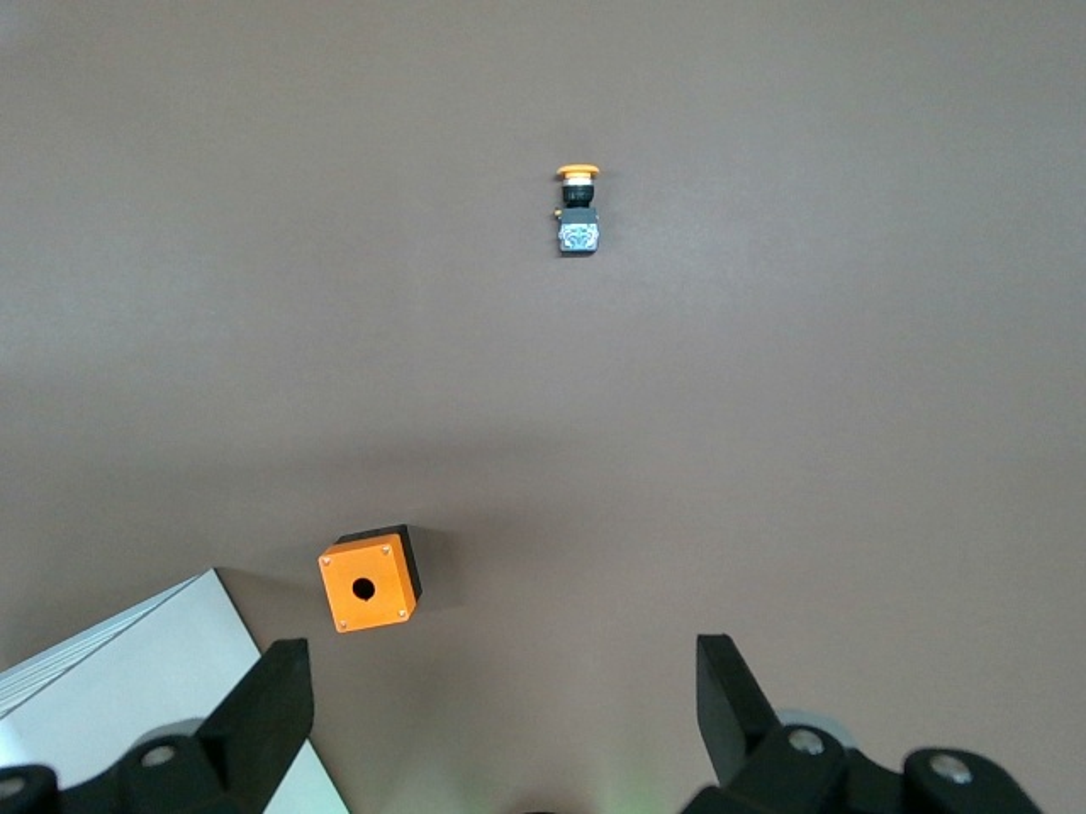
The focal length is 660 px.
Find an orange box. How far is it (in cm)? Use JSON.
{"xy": [367, 572], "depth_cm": 61.2}
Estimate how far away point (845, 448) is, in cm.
64.3
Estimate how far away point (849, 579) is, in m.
0.660
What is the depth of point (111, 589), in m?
0.688
